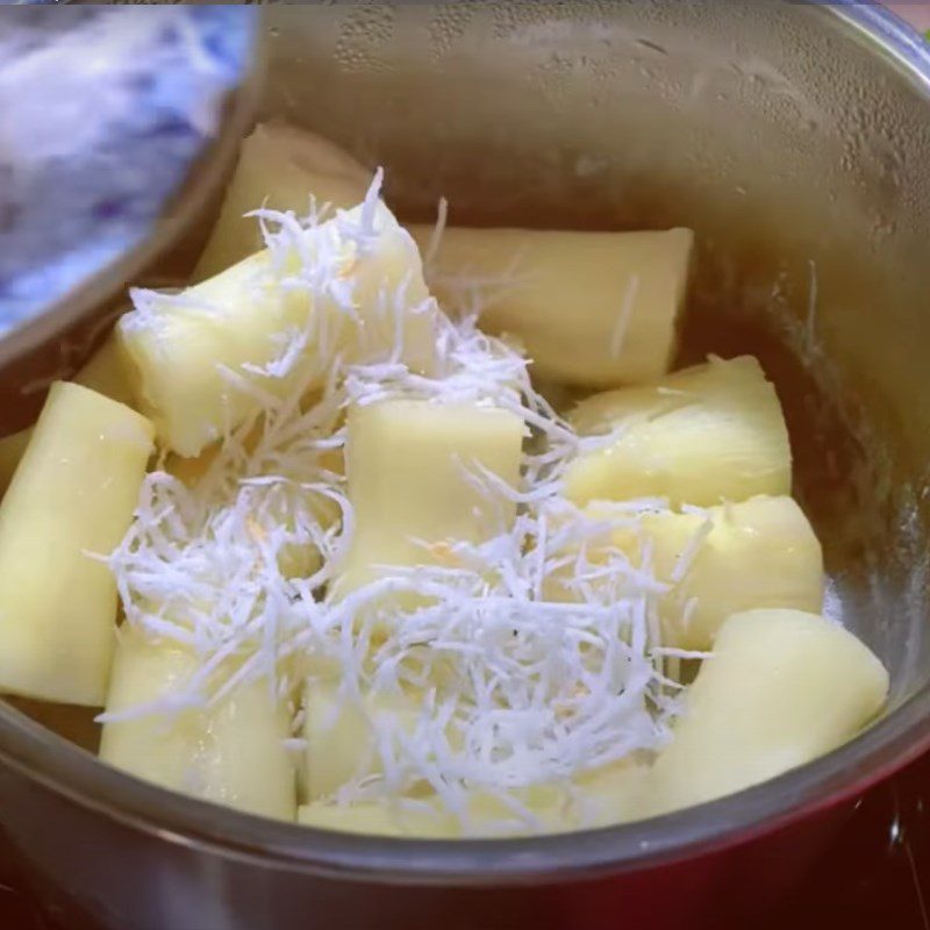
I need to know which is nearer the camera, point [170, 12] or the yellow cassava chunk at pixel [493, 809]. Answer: The yellow cassava chunk at pixel [493, 809], by the look of it.
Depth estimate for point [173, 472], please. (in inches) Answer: The camera is 19.8in from point [173, 472].
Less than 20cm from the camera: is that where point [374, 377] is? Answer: No.
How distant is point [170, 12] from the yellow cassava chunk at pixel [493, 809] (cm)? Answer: It's about 25.4cm.
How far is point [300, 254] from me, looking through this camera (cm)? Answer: The depth is 50.2cm.
